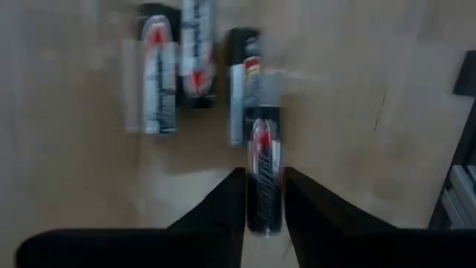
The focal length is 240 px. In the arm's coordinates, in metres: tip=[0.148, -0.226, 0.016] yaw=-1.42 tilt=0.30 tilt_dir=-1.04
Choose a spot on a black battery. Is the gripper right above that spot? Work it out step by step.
Black battery: at (263, 179)
Spot straight below the gripper: (261, 178)
Gap right in the picture: about -0.004 m
Gap up in the picture: about 0.006 m
Picture right, in the arm's axes = (cos(yaw), sin(yaw)) = (cos(-1.42), sin(-1.42)) = (0.150, -0.989)
Picture up, in the arm's axes = (-sin(yaw), cos(yaw)) = (0.989, 0.150)
Move = gap right * picture right + gap up * picture up = -0.004 * (0.150, -0.989) + 0.006 * (0.989, 0.150) = (0.005, 0.005) m
Goal = tip + move = (0.148, -0.226) + (0.005, 0.005) = (0.153, -0.221) m
Distance to move = sqrt(0.005^2 + 0.005^2) = 0.007 m
Lined up (within 0.02 m)? 0.007 < 0.02, so yes
